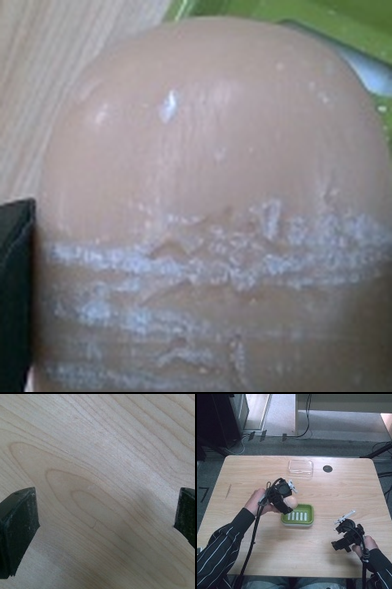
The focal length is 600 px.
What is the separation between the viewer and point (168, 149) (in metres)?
0.08

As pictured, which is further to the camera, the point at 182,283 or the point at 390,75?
the point at 390,75

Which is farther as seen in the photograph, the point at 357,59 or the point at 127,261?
the point at 357,59

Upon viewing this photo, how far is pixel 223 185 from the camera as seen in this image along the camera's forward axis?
0.07 metres

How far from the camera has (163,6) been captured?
200 mm

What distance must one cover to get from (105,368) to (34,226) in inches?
0.94

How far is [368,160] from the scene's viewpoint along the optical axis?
0.273 feet

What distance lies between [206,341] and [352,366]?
19mm

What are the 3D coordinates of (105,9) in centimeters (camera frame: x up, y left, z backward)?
(6.2, 3.0, -20.0)

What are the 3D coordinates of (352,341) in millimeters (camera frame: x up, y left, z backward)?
(-19, -20, -77)

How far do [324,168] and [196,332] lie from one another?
1.06 inches

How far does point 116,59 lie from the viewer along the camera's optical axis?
86mm

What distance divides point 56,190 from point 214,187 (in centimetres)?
2.3

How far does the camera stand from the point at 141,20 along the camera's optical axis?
0.20 meters

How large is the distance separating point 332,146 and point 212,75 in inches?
0.73

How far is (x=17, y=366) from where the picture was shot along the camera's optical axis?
78mm

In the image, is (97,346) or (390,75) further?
(390,75)

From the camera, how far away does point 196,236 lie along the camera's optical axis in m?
0.07

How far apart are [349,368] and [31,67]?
0.16 metres

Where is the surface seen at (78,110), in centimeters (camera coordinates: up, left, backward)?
(1.2, 1.7, -8.4)

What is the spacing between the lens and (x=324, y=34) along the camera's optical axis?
0.19m
